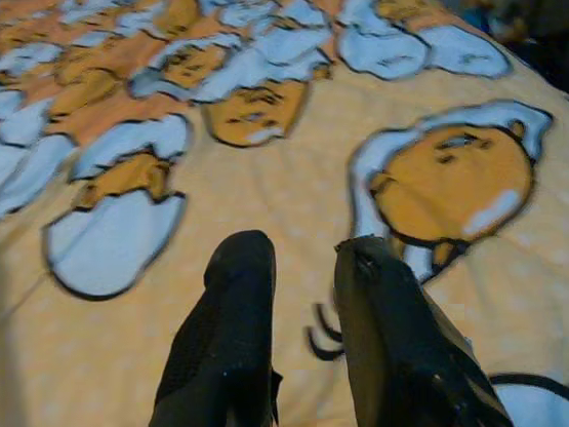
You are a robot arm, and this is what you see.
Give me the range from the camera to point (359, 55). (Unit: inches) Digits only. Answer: 20.7
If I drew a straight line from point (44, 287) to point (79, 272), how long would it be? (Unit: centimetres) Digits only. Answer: 2.9
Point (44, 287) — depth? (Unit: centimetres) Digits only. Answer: 33.7
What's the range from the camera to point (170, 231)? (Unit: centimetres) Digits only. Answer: 36.2
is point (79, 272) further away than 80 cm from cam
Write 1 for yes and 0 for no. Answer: 0
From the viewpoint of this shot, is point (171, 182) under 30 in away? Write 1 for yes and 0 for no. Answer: 1
